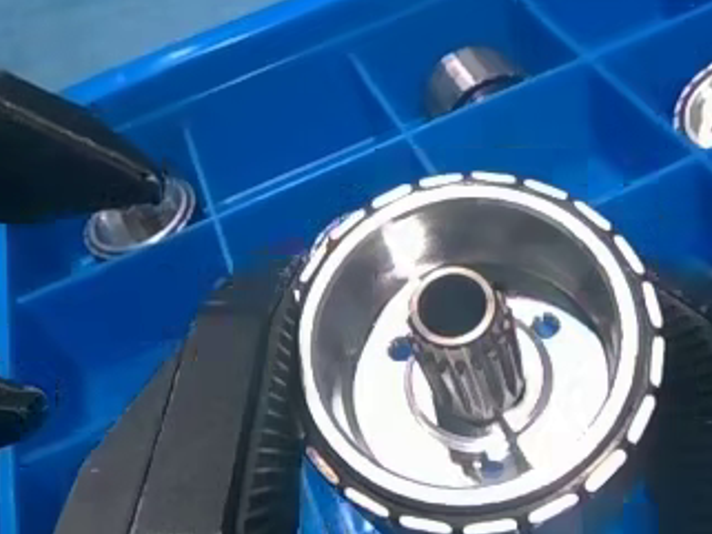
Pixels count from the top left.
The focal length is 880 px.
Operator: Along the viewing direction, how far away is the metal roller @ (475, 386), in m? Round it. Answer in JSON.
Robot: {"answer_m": 0.09}
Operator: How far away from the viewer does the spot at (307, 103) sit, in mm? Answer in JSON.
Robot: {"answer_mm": 274}
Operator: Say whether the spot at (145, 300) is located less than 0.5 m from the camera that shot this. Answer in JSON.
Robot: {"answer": true}
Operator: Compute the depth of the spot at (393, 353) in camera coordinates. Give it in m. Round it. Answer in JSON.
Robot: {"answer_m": 0.10}
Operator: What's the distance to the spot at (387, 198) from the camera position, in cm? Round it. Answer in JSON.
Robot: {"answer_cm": 10}
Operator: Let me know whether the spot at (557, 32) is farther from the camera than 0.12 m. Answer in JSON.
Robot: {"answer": true}
